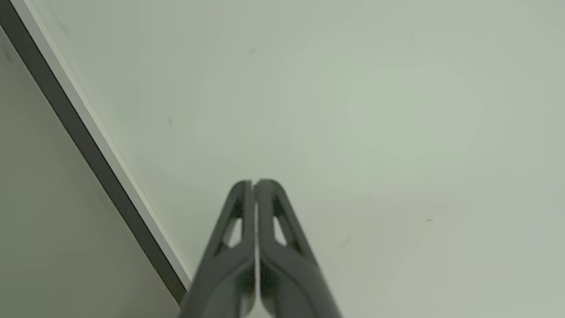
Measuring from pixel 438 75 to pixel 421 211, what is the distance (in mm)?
266

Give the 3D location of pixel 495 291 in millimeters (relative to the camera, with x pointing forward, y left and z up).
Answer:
(885, -447, -279)

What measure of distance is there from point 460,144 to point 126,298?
0.686m

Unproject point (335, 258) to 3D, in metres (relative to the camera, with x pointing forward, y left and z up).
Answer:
(0.860, -0.110, -0.206)

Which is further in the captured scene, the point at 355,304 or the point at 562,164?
the point at 355,304

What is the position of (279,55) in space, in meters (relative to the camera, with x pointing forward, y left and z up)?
(0.639, 0.005, 0.161)

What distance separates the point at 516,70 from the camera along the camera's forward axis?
639 millimetres

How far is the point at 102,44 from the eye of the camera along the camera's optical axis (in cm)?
63.6

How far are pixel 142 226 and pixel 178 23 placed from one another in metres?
0.435

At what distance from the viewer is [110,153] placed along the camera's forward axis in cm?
73.5

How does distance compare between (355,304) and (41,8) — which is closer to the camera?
(41,8)

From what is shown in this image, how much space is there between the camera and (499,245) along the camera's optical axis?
0.818 m

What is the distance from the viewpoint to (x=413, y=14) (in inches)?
23.68

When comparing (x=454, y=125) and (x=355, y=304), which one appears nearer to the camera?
(x=454, y=125)

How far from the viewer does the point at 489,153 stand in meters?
0.714

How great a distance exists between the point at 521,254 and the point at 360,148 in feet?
1.329

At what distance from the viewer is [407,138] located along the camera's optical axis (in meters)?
0.707

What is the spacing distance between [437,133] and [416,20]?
7.67 inches

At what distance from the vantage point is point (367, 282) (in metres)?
0.892

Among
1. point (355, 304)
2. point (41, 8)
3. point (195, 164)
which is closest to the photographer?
point (41, 8)

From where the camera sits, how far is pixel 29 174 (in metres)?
0.621

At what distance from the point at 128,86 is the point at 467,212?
65.1 centimetres

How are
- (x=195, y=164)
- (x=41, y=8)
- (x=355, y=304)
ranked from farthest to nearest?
1. (x=355, y=304)
2. (x=195, y=164)
3. (x=41, y=8)
